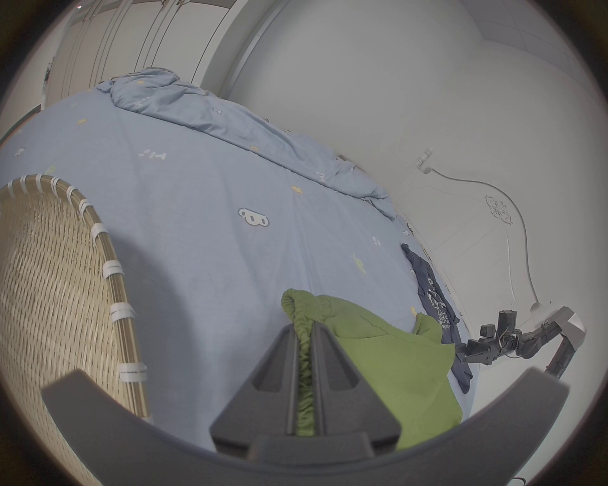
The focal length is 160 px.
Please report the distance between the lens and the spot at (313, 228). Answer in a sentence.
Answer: From the viewpoint of this photo, the spot at (313, 228) is 0.337 m away.
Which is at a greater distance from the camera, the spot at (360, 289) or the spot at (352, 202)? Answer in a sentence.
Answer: From the camera's viewpoint, the farther of the spot at (360, 289) and the spot at (352, 202) is the spot at (352, 202).
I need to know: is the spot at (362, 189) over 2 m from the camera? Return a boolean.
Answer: false
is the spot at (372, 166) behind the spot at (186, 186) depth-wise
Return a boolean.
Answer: true
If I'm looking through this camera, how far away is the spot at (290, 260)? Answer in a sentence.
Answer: The z-distance from the camera to the spot at (290, 260) is 0.242 m.
